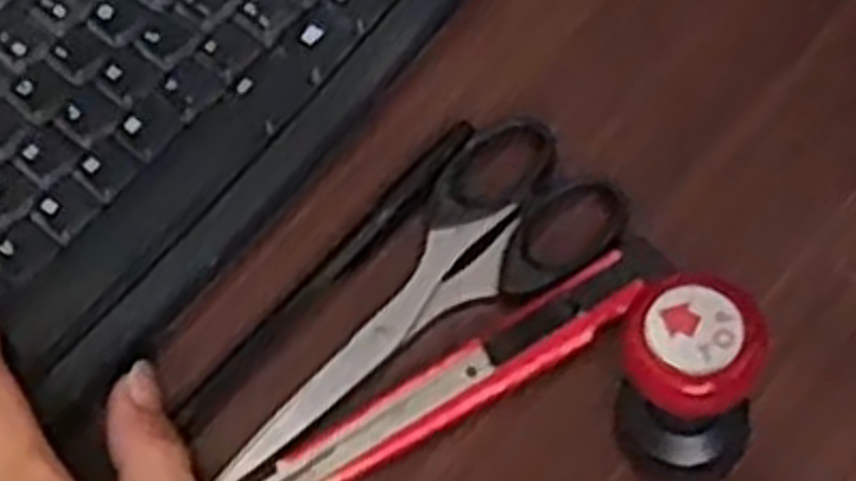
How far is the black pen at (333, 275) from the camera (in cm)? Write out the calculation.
Opposite edges: (473, 126), (176, 427)
Actual span across the line of sight ≈ 13.5 cm
Span in pixels = sqrt((473 - 176)^2 + (427 - 126)^2) = 423 px
Focal length ≈ 1440 px
Depth = focal length * actual span / span in pixels = 1440 * 13.5 / 423 = 46.0 cm
